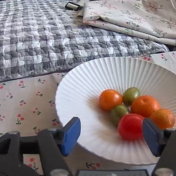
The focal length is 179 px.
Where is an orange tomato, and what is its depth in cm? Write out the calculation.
Position in the image: (110, 99)
Endpoints: (98, 100), (122, 100)
Size in pixels = 122 - 98 = 24 px
Actual size ≈ 3.5 cm
Distance = focal length · actual size / size in pixels = 179 · 3.5 / 24 = 26.1 cm
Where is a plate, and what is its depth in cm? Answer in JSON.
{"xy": [75, 90], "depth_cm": 26.7}
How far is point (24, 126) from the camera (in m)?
0.23
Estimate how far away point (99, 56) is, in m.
0.37
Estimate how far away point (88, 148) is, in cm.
18.0
